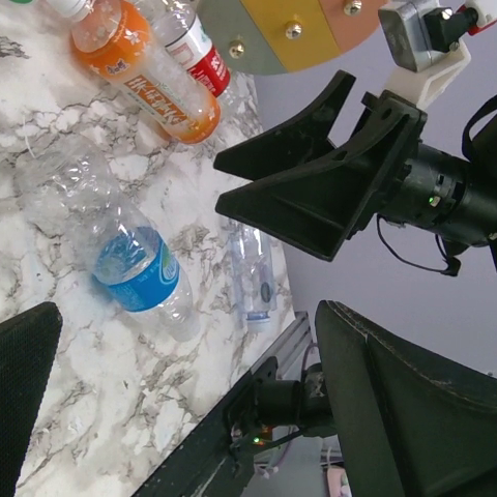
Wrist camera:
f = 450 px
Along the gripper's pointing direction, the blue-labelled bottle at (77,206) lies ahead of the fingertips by 192 millimeters.
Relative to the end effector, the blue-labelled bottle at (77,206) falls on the left.
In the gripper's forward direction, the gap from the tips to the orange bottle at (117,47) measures 289 millimeters.
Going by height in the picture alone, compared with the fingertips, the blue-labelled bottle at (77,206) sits higher.
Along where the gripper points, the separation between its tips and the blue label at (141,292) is 128 millimeters.
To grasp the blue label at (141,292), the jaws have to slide left.
